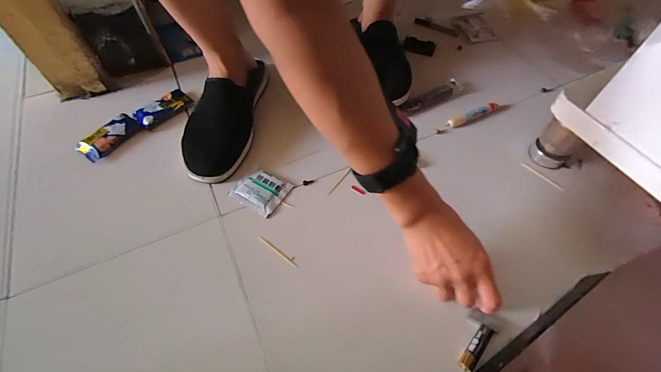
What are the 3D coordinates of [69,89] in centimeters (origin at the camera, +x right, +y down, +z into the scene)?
(-41.7, -15.4, 51.5)

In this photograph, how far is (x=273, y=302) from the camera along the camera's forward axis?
1.307 ft

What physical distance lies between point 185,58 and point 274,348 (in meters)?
0.505

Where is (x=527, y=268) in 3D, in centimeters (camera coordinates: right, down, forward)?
(30.2, 12.6, 49.6)

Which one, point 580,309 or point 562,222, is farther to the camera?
point 562,222

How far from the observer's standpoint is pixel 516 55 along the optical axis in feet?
1.996

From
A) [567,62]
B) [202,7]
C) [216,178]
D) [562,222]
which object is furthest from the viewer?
[567,62]

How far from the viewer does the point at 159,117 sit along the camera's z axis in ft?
1.615

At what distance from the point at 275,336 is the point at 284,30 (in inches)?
13.17

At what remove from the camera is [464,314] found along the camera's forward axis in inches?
13.74

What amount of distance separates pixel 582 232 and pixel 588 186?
68mm

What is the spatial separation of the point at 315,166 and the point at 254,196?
0.306 ft

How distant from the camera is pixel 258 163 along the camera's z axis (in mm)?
459

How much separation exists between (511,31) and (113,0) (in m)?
0.688

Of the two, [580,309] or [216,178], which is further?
[216,178]

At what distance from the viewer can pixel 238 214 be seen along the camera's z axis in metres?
0.415

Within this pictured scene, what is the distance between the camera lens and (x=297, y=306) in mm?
401

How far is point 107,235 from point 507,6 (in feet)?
2.572

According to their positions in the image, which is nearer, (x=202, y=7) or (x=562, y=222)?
(x=202, y=7)

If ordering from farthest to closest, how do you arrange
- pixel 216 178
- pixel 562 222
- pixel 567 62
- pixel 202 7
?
pixel 567 62
pixel 562 222
pixel 216 178
pixel 202 7

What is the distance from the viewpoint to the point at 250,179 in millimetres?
438

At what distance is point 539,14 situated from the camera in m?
0.653

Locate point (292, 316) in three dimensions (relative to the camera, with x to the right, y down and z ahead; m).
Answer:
(-0.047, 0.160, 0.396)
